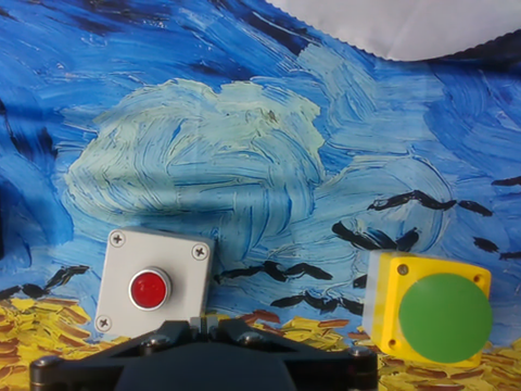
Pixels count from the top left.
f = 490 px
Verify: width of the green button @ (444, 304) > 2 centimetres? Yes
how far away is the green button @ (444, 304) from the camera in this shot 32.8 centimetres
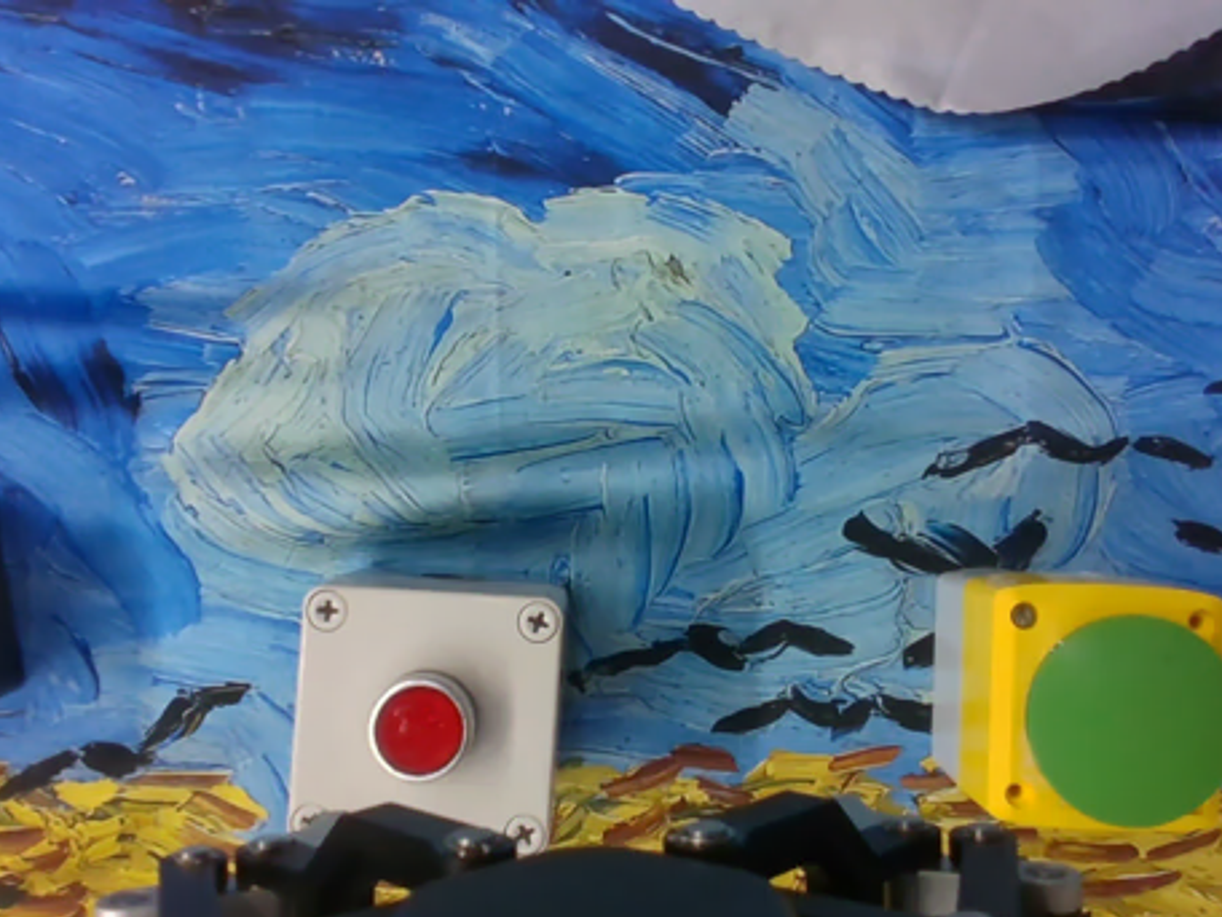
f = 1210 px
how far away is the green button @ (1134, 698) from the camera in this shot 34.1 centimetres
